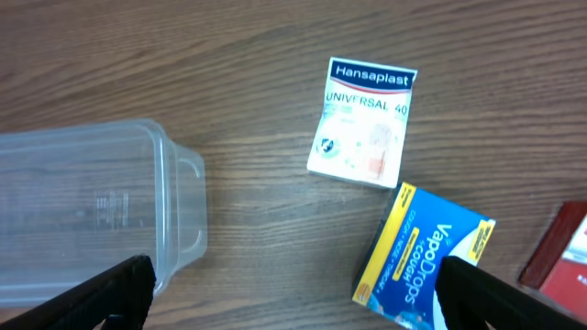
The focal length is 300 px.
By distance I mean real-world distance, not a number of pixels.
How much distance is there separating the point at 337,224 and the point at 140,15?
0.33 m

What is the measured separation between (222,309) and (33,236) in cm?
23.7

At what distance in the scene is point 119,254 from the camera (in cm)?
31.8

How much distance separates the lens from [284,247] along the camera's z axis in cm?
29.5

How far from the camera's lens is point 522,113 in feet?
0.91

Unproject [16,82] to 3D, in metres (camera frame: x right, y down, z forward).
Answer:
(-0.340, -0.101, 0.366)

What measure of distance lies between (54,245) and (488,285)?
411 millimetres

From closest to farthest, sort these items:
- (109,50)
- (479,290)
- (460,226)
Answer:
(479,290), (460,226), (109,50)

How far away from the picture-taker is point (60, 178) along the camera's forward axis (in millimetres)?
340

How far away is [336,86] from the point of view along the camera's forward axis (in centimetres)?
26.4

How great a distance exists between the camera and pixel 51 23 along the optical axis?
37.0 centimetres

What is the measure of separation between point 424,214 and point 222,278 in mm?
202

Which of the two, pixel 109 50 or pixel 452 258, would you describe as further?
pixel 109 50

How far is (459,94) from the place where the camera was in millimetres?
288

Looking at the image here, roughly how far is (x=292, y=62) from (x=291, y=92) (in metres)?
0.03

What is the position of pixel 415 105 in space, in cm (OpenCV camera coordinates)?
(12.4, -5.7, 29.3)

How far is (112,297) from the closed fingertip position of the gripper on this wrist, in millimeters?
50

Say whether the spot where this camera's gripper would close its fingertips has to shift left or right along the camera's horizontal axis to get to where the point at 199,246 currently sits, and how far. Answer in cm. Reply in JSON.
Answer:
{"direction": "left", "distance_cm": 8.6}

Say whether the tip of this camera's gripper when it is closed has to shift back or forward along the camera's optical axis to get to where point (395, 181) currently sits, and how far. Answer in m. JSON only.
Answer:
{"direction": "forward", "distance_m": 0.159}

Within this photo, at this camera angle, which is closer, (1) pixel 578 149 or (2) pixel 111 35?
(1) pixel 578 149

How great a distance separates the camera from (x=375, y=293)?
25.2 cm

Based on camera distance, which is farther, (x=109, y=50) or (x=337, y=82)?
(x=109, y=50)

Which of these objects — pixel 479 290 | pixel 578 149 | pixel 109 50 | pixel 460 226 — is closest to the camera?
pixel 479 290

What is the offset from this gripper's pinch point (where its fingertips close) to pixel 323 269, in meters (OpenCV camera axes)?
(0.032, 0.067, 0.192)

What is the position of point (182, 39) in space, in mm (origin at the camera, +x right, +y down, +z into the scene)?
(-125, -142, 340)

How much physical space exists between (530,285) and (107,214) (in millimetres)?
411

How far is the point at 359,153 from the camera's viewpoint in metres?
0.26
